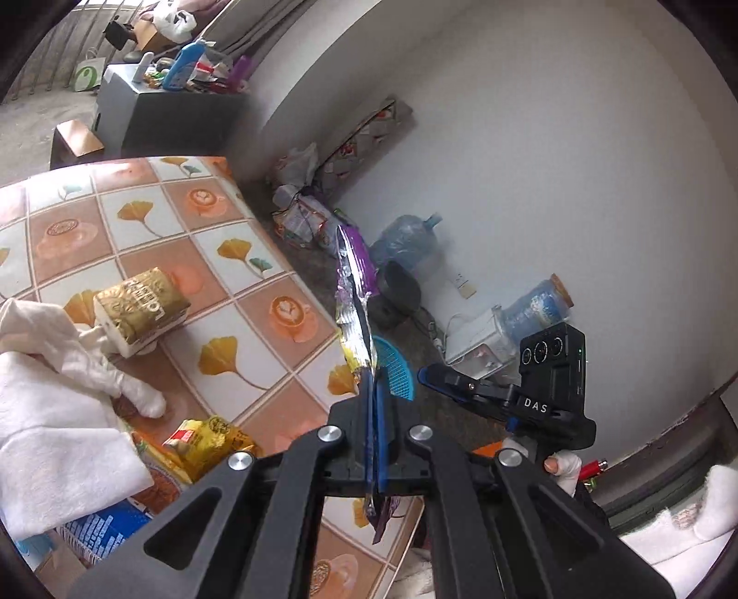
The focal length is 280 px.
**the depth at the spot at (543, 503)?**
about 4.9 centimeters

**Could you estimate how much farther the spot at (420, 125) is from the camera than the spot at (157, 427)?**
about 115.5 centimeters

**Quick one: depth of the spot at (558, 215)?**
about 126.7 centimeters

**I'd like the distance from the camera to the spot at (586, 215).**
about 119.6 centimeters

